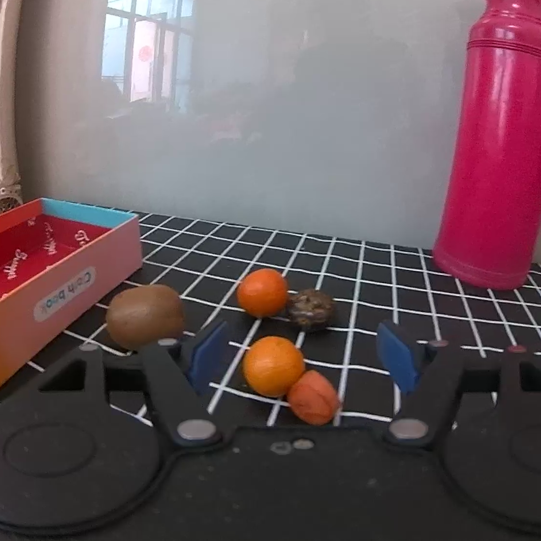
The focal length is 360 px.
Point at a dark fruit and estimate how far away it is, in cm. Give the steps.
Location: (310, 309)
Endpoints: (287, 310), (335, 310)
Size in the image = 335 − 287 = 48 px
Actual size ≈ 4.0 cm
Depth = focal length × actual size ÷ size in the image = 360 × 4.0 ÷ 48 = 30.0 cm
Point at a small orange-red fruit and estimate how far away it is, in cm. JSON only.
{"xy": [314, 397], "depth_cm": 19.7}
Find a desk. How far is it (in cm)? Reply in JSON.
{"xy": [458, 323], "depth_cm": 32.2}
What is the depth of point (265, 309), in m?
0.295
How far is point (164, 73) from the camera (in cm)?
48.9
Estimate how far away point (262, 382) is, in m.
0.212
